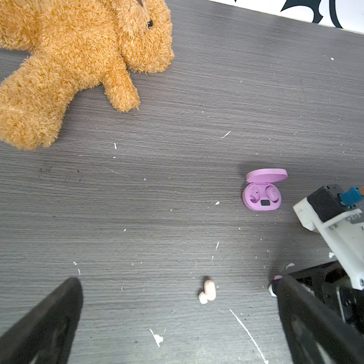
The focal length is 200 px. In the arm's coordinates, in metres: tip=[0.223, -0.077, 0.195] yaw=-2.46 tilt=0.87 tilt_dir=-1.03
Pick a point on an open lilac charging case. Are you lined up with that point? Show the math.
Open lilac charging case: pixel (262, 193)
Spot straight below the gripper: (151, 274)
Offset right in the image ≈ 0.162 m
Offset up in the image ≈ 0.106 m
Image right, in the arm's axes = (cos(yaw), sin(yaw)) = (cos(-2.46), sin(-2.46)) = (-0.777, -0.630)
Image up, in the arm's axes = (-sin(yaw), cos(yaw)) = (0.630, -0.777)
Move = offset right × image right + offset up × image up = 0.162 × (-0.777, -0.630) + 0.106 × (0.630, -0.777) = (-0.059, -0.184) m
New position = tip + move = (0.223, -0.077) + (-0.059, -0.184) = (0.164, -0.261) m
Length of the move = √((-0.059)² + (-0.184)²) = 0.193 m
Lined up (within 0.02 m)? 0.193 ≥ 0.02, so no
